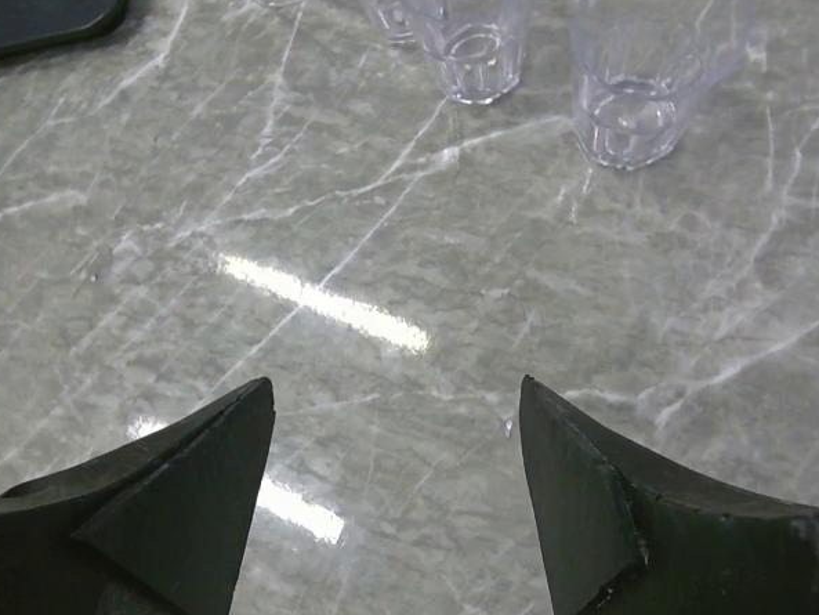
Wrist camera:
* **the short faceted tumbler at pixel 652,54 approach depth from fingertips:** 29 centimetres
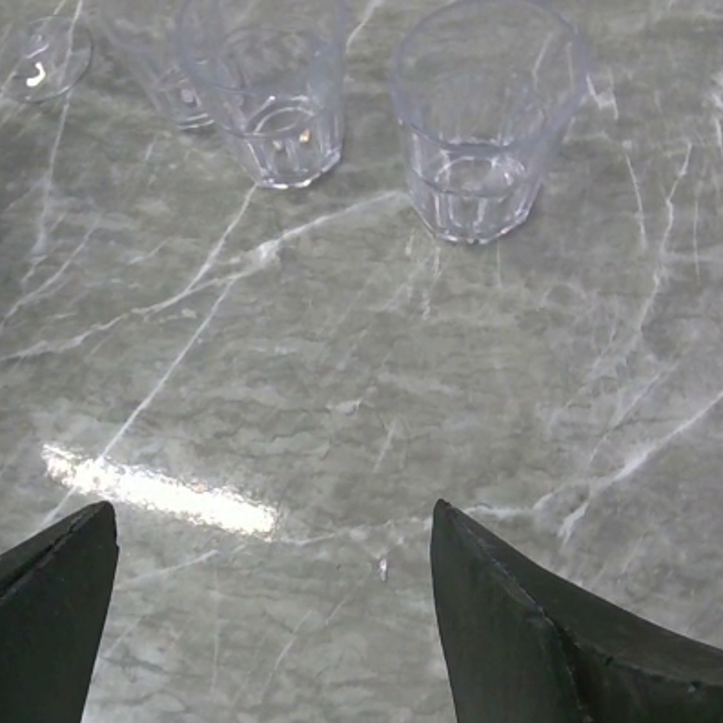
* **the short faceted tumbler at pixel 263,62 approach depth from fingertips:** 38 centimetres
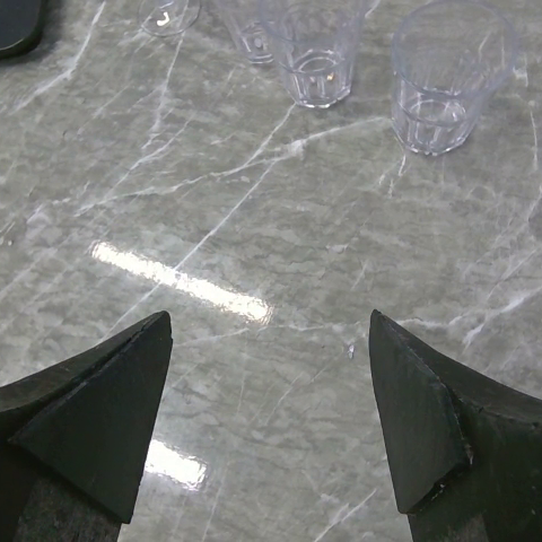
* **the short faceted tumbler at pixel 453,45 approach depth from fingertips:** 34 centimetres
